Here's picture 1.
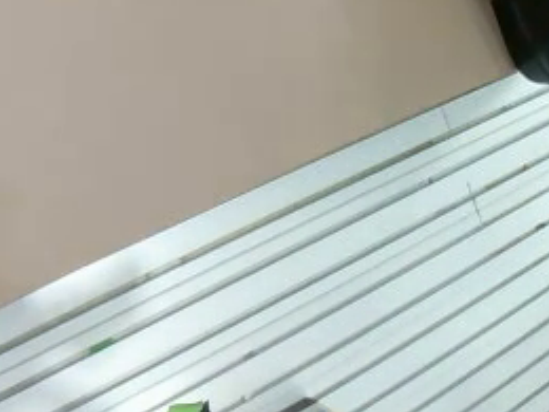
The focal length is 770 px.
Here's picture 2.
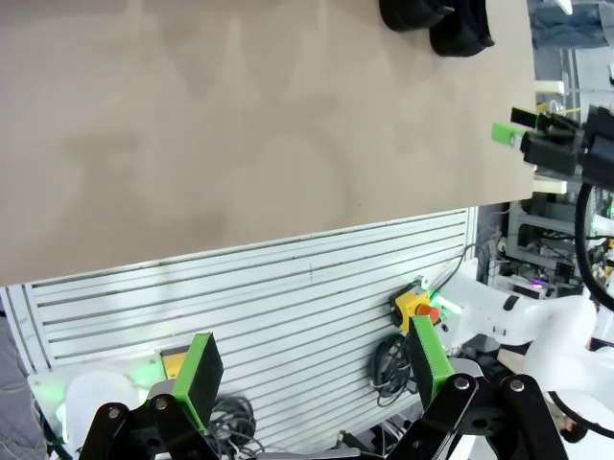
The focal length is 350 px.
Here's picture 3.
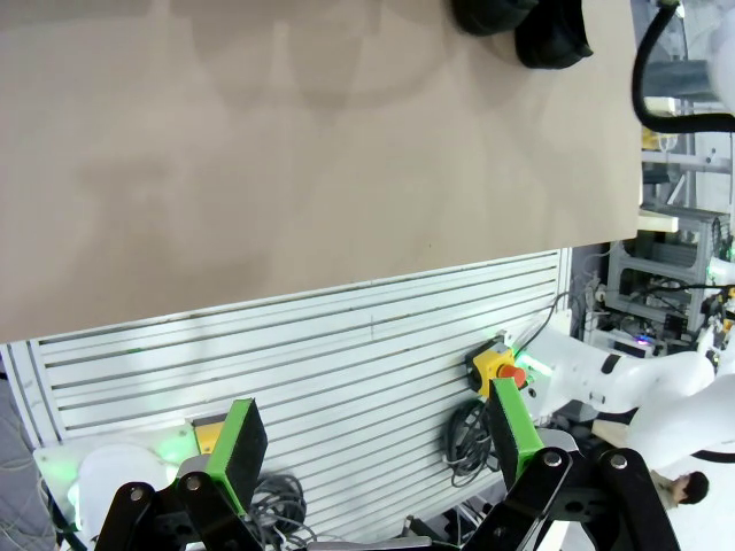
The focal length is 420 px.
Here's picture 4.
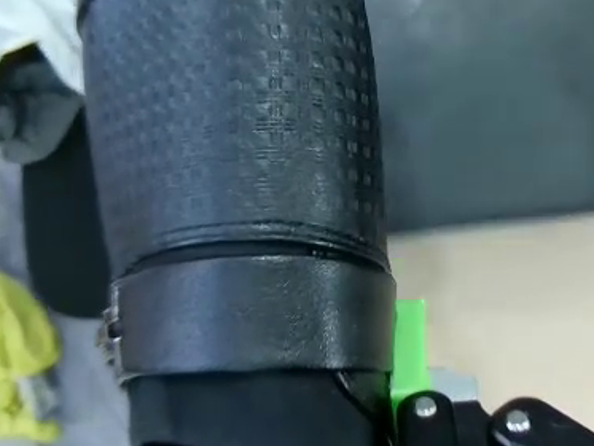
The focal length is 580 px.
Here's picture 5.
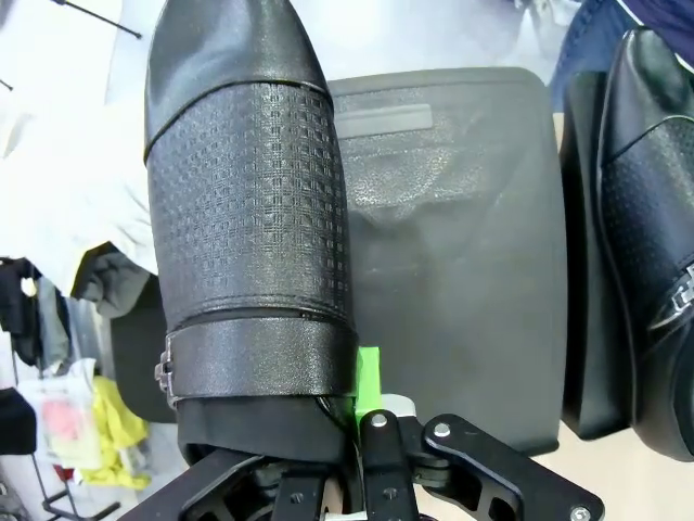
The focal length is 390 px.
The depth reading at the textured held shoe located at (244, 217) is eleven centimetres.
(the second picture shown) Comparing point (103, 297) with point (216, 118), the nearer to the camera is point (216, 118).
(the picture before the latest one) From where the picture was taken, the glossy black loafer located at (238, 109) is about eleven centimetres away.
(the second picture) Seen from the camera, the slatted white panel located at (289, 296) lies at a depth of sixty-two centimetres.
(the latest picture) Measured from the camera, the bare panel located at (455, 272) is twenty-two centimetres away.
